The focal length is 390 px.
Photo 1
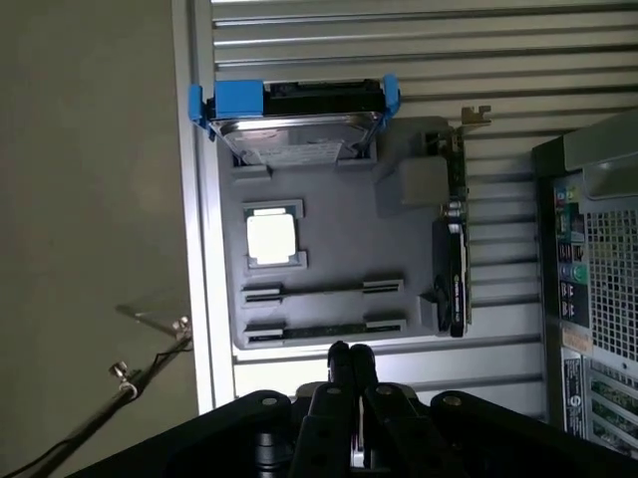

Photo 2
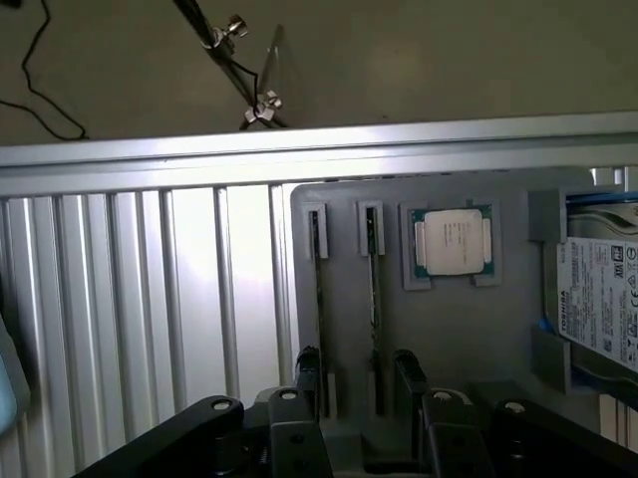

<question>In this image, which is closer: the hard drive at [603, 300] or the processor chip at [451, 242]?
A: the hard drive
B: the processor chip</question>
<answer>A: the hard drive</answer>
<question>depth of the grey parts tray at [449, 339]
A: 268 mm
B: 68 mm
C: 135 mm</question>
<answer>A: 268 mm</answer>
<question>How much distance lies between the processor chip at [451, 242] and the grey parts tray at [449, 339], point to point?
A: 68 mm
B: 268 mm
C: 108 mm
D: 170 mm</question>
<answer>A: 68 mm</answer>
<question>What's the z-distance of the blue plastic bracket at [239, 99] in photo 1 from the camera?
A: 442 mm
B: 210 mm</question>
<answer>B: 210 mm</answer>
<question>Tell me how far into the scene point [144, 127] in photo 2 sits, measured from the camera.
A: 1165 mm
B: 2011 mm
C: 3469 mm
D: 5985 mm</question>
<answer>A: 1165 mm</answer>
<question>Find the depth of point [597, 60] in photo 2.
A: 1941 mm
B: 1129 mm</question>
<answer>B: 1129 mm</answer>
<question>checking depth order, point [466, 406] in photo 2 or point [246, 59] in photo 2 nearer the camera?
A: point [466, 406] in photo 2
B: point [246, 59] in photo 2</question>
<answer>A: point [466, 406] in photo 2</answer>
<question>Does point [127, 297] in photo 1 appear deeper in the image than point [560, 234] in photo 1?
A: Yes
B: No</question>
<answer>A: Yes</answer>
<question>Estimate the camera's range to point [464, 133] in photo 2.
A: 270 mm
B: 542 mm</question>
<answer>A: 270 mm</answer>
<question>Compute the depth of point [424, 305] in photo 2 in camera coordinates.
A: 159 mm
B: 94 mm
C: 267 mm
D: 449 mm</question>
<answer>C: 267 mm</answer>
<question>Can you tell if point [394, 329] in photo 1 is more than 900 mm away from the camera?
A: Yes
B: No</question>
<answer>B: No</answer>
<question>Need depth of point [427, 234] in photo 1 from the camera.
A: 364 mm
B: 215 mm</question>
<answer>A: 364 mm</answer>
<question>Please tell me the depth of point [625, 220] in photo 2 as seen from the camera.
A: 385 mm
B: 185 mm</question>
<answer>B: 185 mm</answer>
